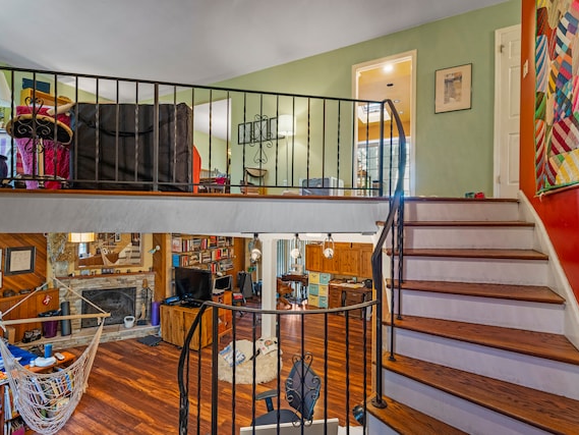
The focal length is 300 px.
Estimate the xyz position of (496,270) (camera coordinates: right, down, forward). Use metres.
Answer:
(1.33, 0.34, 1.95)

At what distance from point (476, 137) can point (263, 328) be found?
4503 mm

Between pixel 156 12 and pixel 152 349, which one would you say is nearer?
pixel 156 12

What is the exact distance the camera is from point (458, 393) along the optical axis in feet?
4.56

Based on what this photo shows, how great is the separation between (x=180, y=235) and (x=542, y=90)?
667cm

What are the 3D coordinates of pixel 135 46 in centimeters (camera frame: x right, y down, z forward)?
(-237, -263, 465)

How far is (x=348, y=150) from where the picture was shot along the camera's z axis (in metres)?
4.70

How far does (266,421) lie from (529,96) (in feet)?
11.2

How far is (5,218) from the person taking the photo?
6.65 ft

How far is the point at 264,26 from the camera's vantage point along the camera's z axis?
4.18 meters

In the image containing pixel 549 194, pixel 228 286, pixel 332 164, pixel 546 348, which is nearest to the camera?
pixel 546 348

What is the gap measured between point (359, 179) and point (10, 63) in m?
6.30

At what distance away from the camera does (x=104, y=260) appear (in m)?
6.27

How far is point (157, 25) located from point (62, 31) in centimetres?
136

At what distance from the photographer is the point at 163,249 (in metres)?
6.67

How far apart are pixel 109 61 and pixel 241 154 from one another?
8.65ft

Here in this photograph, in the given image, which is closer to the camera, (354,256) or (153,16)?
(153,16)

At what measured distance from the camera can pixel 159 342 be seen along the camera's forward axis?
19.6 ft

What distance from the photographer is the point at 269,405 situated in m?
2.74

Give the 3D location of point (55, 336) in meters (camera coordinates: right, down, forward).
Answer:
(-4.33, 2.20, 5.59)

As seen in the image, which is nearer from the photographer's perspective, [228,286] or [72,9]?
[72,9]

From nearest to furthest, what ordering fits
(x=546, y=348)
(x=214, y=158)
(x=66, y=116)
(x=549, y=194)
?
1. (x=546, y=348)
2. (x=549, y=194)
3. (x=66, y=116)
4. (x=214, y=158)

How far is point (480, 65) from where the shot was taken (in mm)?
3750
